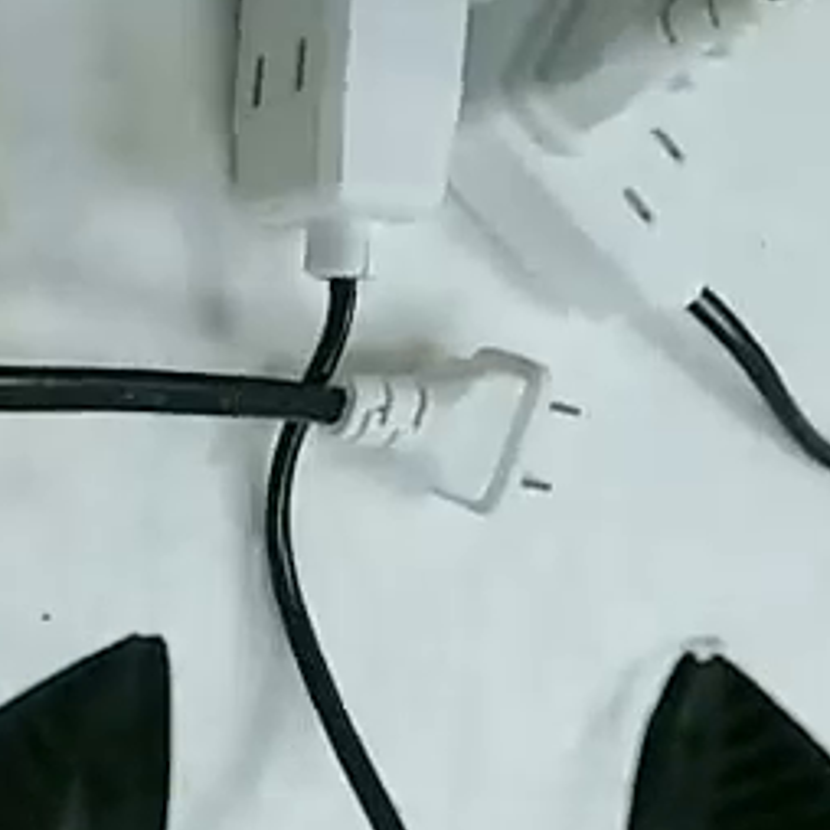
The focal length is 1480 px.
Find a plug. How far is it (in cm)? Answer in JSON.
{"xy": [452, 419], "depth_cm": 21.8}
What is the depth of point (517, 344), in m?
0.245
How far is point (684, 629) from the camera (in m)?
0.271
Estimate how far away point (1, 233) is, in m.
0.189
